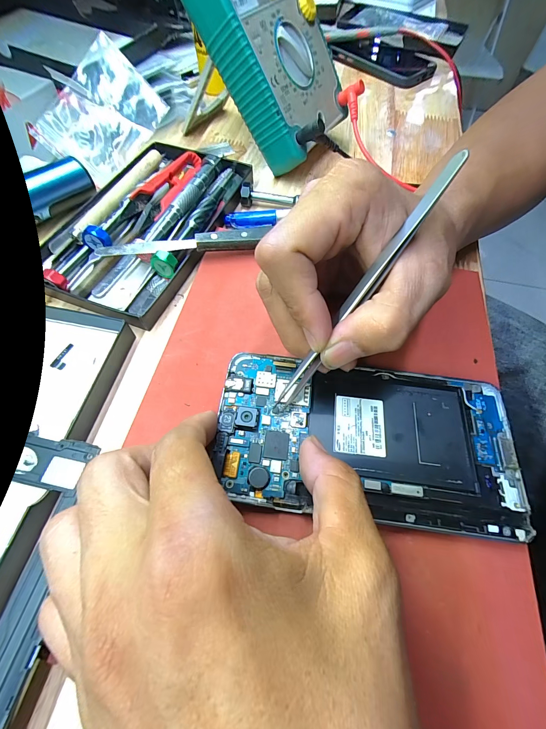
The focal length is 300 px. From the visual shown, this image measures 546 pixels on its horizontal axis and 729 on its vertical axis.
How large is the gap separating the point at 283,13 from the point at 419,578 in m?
0.370

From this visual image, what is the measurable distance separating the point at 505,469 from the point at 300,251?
14.2cm

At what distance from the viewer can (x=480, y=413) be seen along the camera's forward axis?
0.160 metres

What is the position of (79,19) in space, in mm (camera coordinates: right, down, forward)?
(-199, -353, 310)

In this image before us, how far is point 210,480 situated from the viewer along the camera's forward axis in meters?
0.090

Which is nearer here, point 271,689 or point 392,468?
point 271,689

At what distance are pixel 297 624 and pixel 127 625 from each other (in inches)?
1.50

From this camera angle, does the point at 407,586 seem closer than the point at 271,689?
No

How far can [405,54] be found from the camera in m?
0.400

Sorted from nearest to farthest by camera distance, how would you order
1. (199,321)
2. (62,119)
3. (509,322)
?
(199,321) → (62,119) → (509,322)

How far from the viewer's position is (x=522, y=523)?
0.445 feet

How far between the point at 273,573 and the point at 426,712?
0.326 ft

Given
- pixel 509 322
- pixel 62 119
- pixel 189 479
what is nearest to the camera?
pixel 189 479

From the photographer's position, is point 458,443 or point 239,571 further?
point 458,443

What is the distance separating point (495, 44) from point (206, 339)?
1.987 metres

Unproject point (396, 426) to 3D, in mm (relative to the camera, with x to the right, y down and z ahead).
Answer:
(64, 32, 158)

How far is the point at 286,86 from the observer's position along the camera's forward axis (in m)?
0.231

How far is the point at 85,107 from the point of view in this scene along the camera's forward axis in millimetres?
242

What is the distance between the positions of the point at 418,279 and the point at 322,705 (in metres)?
0.132

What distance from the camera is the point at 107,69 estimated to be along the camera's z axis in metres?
0.236

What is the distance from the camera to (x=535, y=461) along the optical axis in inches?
11.98

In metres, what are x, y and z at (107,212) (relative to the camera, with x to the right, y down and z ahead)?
(-0.124, -0.114, 0.227)

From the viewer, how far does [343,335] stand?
12.7cm
